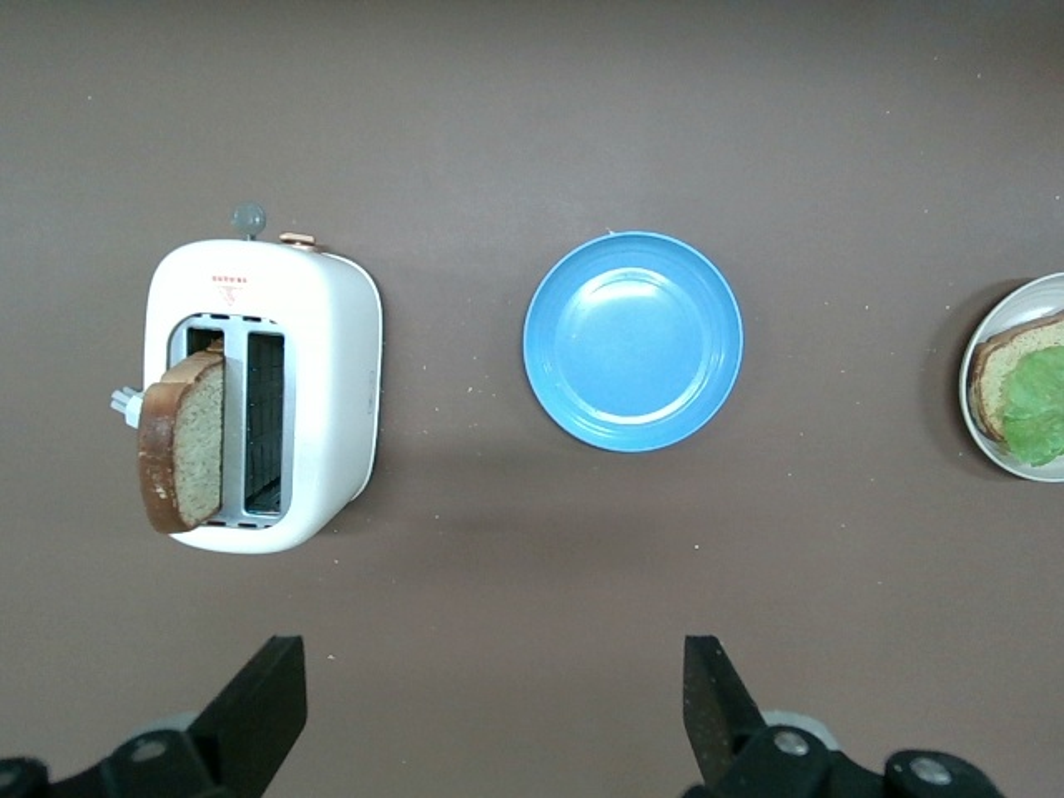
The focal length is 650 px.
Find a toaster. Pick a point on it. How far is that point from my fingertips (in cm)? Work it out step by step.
Where the fingertips would meet: pixel (497, 649), depth ≈ 16.4 cm
Toaster: pixel (293, 315), depth ≈ 43.6 cm
Forward = object depth − fingertip depth = 43.6 − 16.4 = 27.2 cm
Right of the fingertips ≈ -15.6 cm
Down from the fingertips ≈ -12.4 cm
Total distance = √(forward² + right² + down²) = √(27.2² + (-15.6)² + (-12.4)²) = 33.7 cm
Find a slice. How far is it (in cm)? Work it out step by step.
Pixel: (178, 436)
Edge pixels: (178, 531), (182, 361)
Apparent size = √((182 − 178)² + (531 − 361)²) = 170 px
Actual size ≈ 10.6 cm
Distance = focal length × actual size / apparent size = 650 × 10.6 / 170 = 40.5 cm
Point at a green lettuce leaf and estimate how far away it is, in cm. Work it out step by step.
Pixel: (1036, 381)
Edge pixels: (1034, 351), (1034, 464)
Apparent size = 464 − 351 = 113 px
Actual size ≈ 10.4 cm
Distance = focal length × actual size / apparent size = 650 × 10.4 / 113 = 59.8 cm
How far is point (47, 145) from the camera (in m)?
0.566
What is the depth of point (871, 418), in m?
0.621
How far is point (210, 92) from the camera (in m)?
0.564
